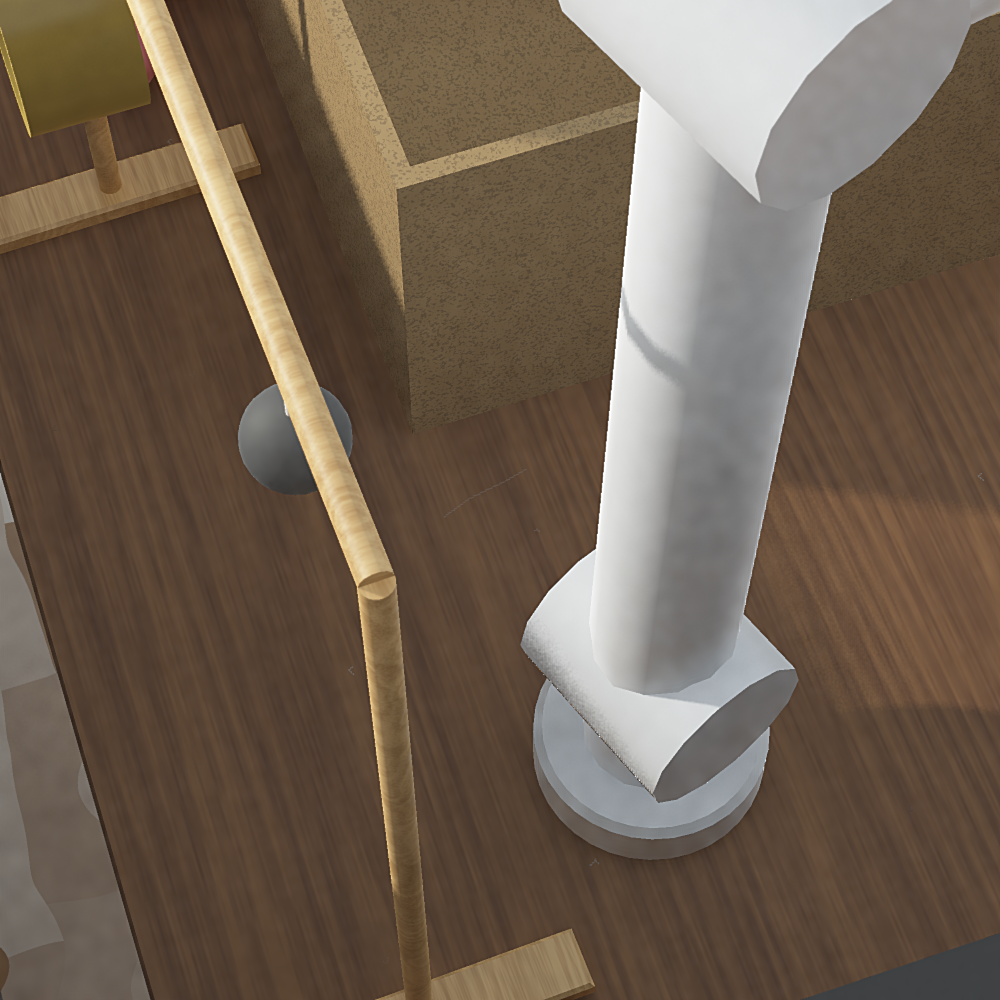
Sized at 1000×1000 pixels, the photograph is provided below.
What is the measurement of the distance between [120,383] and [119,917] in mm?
747

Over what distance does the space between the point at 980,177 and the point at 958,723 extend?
0.914 feet

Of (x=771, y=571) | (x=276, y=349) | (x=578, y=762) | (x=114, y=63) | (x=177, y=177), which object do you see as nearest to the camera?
(x=276, y=349)

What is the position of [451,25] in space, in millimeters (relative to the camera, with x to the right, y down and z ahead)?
(-27, -267, 1498)

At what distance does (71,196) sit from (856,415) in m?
0.436

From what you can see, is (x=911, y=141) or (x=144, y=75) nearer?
(x=144, y=75)

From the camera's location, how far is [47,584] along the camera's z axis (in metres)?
1.336

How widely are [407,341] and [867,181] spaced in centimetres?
24.2

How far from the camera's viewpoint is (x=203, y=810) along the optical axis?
127.8 centimetres

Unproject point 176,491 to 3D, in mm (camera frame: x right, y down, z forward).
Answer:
(-166, -4, 1361)

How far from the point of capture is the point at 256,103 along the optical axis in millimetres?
1477

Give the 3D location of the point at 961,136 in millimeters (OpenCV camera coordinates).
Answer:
(227, -179, 1310)

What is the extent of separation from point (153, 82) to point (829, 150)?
0.762 metres

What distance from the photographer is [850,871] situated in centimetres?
126.2

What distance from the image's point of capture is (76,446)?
4.508 feet

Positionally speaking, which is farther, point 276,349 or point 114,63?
point 114,63

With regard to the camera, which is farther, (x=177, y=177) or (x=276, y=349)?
(x=177, y=177)

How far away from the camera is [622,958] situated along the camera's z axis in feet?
4.076

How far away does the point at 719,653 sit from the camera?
113.4cm

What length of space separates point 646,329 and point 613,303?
1.361 feet

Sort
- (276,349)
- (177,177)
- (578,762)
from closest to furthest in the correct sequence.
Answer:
(276,349), (578,762), (177,177)

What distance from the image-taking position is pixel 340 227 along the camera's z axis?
4.617 ft

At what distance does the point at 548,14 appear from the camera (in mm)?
1502
